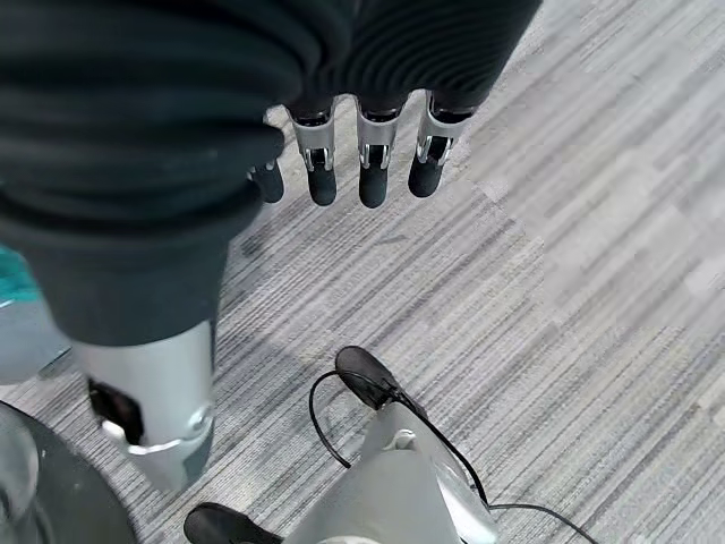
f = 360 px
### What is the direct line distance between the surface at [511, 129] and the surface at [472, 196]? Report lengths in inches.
5.6 in

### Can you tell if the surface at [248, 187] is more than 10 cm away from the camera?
no

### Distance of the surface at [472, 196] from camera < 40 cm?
no

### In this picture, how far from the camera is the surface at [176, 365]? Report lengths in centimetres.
6.8 cm

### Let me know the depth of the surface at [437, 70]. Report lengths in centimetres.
9.1 cm

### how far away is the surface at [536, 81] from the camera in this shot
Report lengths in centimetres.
64.7 cm

